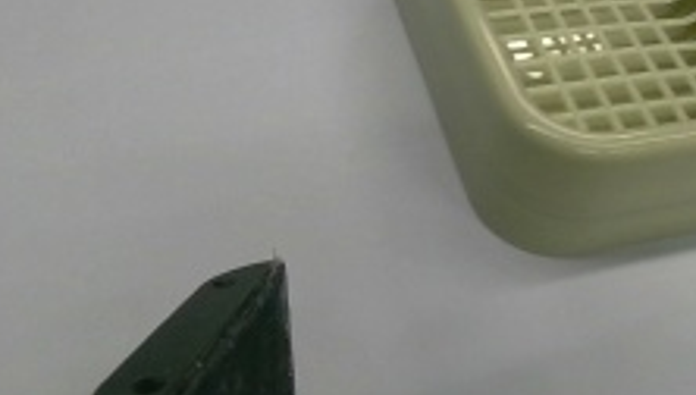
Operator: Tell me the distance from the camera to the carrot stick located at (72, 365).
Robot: I don't see a carrot stick.
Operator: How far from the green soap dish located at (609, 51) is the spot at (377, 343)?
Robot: A string stretched from the spot at (377, 343) to the green soap dish located at (609, 51) would measure 9.5 centimeters.
